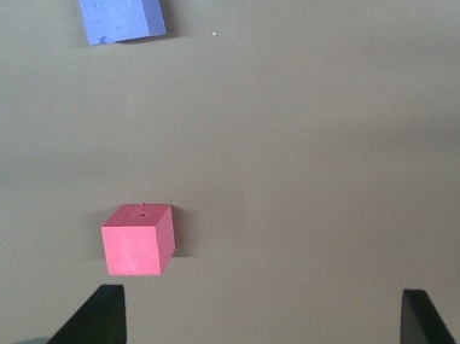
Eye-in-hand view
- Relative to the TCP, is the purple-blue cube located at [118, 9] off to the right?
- No
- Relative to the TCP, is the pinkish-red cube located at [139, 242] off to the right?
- No
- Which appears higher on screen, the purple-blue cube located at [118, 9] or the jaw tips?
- The purple-blue cube located at [118, 9]
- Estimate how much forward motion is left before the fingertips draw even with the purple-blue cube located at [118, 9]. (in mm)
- 296 millimetres
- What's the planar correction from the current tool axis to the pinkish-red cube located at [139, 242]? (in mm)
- 158 millimetres left, 81 millimetres down
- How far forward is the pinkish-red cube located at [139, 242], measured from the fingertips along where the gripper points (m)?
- 0.337 metres
